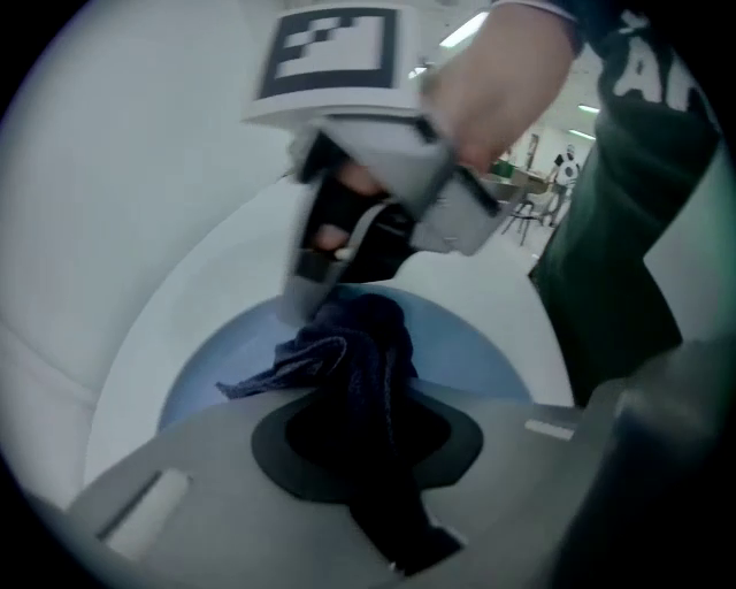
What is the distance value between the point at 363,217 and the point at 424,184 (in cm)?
3.5

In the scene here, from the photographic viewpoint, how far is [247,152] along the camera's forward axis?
0.547 meters

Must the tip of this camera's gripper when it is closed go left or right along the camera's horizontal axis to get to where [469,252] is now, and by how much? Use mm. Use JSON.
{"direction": "right", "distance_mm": 54}

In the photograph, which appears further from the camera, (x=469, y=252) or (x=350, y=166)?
(x=469, y=252)

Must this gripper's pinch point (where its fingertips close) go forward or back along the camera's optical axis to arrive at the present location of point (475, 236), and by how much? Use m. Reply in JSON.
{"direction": "back", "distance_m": 0.026}

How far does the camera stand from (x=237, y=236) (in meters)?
0.294

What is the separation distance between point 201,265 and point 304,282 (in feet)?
0.960

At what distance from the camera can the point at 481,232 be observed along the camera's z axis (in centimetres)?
8.2

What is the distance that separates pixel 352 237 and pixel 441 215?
4.7cm

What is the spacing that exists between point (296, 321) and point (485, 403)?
11.7cm

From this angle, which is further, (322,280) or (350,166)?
(322,280)

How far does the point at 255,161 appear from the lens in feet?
1.994

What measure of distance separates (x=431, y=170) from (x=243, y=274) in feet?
0.848

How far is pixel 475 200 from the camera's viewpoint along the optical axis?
0.073 m

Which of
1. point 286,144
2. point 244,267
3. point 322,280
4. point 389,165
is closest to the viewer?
point 389,165

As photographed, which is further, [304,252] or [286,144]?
[286,144]

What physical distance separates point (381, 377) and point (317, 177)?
107 millimetres

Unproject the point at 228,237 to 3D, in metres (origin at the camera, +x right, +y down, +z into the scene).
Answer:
(-0.275, -0.110, 0.295)

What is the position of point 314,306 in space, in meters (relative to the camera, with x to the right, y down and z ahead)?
(-0.031, 0.010, 0.109)

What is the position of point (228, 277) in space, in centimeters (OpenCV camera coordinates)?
(-19.7, -1.9, 21.7)

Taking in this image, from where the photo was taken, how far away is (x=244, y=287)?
20.4 centimetres

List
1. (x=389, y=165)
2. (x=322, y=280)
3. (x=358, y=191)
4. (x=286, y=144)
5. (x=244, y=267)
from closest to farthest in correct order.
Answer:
(x=389, y=165) → (x=358, y=191) → (x=322, y=280) → (x=244, y=267) → (x=286, y=144)

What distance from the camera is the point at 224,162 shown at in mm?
439

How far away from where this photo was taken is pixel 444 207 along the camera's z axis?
76 mm

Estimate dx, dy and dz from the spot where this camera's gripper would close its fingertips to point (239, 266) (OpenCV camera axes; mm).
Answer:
(-197, -91, 123)

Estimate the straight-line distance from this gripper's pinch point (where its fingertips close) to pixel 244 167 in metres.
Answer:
0.874

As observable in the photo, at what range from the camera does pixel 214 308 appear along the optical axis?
0.182 m
